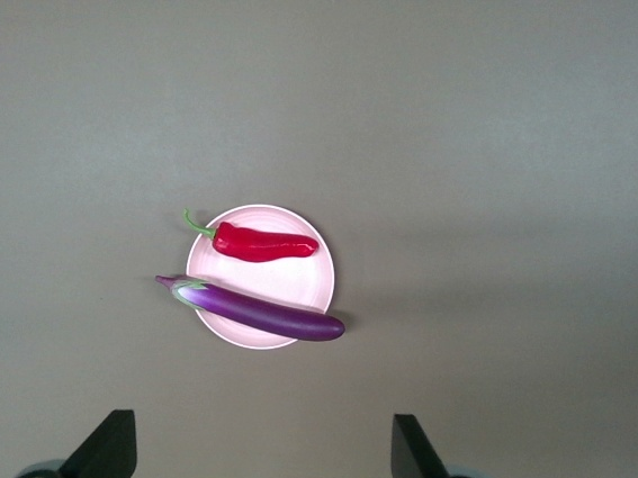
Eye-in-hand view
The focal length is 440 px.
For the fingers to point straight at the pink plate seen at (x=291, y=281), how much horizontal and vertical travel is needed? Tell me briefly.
1.0cm right and 1.4cm up, roughly.
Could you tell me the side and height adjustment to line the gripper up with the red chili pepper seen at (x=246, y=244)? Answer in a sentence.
It needs 4.7cm left and 6.6cm up.
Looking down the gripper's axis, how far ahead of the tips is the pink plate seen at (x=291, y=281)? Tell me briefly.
43.9cm ahead.
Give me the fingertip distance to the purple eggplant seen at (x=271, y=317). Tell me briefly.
Something like 39.3cm.
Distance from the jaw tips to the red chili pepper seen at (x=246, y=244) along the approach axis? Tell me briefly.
About 40.0cm, forward only.
